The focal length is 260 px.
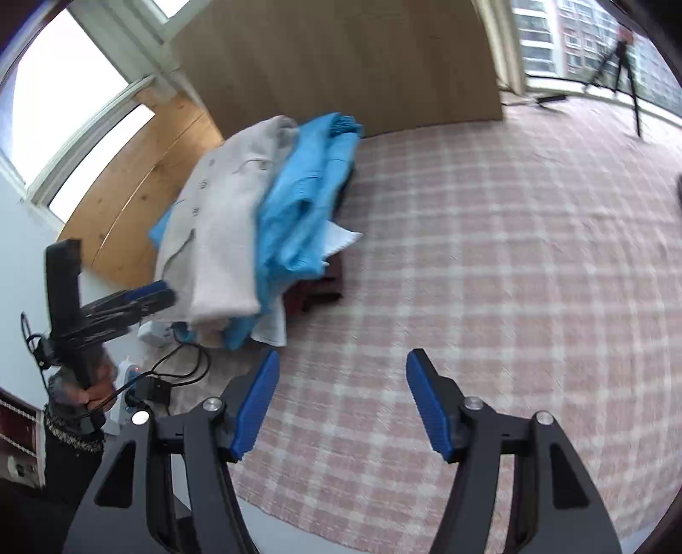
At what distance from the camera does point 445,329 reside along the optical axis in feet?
0.74

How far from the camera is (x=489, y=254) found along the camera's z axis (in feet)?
0.78

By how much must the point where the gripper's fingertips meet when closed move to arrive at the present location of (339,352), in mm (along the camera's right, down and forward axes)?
(-6, 33, 129)

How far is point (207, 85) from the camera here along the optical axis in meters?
0.36

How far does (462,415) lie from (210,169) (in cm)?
41.2

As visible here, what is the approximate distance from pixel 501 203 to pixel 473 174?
6.4cm

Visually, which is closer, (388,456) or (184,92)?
(388,456)

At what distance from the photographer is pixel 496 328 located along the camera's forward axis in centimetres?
20.3

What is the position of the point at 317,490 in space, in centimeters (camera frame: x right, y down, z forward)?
(-2.5, 19.7, 19.1)

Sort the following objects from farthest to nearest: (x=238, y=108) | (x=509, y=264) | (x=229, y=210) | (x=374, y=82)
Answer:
(x=238, y=108) > (x=374, y=82) > (x=229, y=210) > (x=509, y=264)

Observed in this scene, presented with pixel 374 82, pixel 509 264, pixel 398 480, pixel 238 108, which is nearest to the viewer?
pixel 398 480

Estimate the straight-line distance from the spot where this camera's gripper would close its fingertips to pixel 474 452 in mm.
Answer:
85

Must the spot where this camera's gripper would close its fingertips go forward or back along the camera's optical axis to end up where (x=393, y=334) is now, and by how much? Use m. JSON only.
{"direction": "forward", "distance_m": 0.114}

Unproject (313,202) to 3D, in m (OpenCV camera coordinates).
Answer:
(-0.033, -0.087, 0.271)

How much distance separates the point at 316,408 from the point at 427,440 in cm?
11.2

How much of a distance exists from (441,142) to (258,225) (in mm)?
308

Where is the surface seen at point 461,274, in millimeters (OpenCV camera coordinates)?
(117, -9, 242)

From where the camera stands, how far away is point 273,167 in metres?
0.29

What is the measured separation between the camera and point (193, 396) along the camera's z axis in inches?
12.12

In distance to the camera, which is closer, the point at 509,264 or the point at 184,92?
the point at 509,264

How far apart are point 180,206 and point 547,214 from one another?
0.50 metres

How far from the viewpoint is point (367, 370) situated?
0.24 meters

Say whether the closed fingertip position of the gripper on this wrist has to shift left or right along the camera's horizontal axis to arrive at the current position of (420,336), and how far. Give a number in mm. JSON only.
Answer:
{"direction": "right", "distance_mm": 69}

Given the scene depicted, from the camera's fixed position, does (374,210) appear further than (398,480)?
Yes

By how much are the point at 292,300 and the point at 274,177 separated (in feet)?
0.47

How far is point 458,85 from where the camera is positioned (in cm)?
28.5

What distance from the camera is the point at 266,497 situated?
0.20 m
